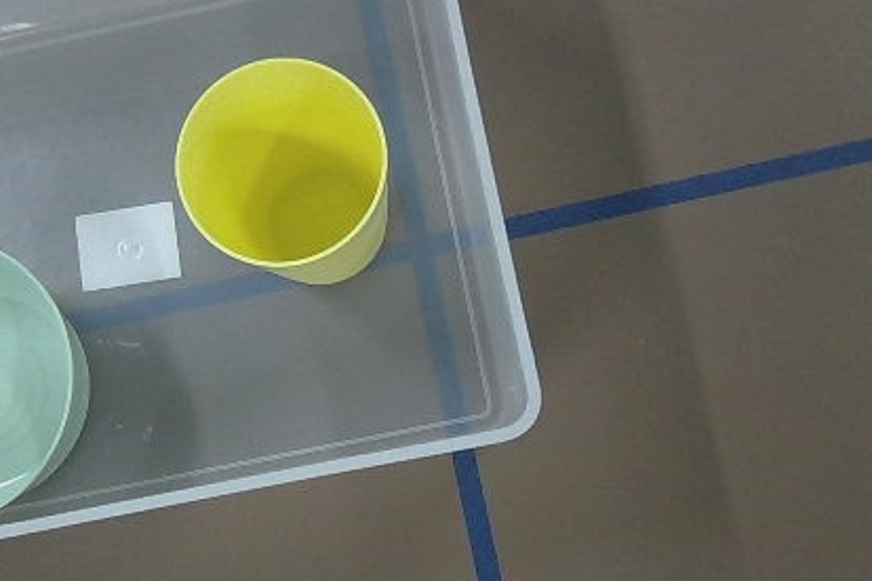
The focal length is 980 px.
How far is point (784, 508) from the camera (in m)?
0.409
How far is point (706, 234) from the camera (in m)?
0.422
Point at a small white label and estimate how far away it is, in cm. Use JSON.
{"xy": [125, 245], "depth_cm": 43.6}
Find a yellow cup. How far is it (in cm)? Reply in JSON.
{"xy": [281, 156], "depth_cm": 41.3}
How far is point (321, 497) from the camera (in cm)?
42.0
